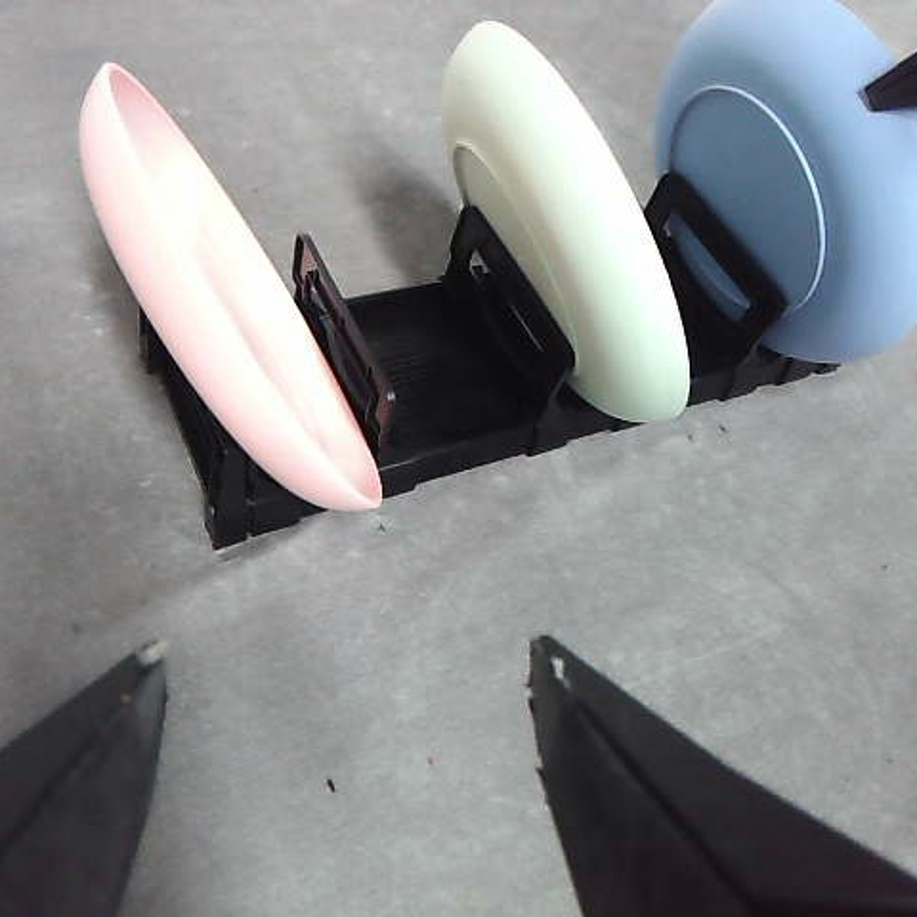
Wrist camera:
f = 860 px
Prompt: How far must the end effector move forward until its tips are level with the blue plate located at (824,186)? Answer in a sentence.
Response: To be level with the blue plate located at (824,186), the gripper must still advance 27.9 cm.

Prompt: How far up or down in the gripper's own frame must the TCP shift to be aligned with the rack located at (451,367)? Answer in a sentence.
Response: The gripper's vertical error to the rack located at (451,367), expressed in its own frame, is 4.6 cm down.

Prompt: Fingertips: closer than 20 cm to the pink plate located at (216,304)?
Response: yes

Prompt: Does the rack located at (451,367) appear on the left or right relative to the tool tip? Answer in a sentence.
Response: Compared with the jaws, the rack located at (451,367) is off to the right.

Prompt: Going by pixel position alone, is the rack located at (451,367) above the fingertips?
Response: Yes.

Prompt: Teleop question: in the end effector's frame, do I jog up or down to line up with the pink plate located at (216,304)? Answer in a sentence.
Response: In the end effector's frame, pointing straight at the pink plate located at (216,304) requires the gripper to move up.

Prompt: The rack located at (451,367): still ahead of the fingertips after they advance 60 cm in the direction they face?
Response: no

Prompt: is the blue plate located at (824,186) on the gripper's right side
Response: yes

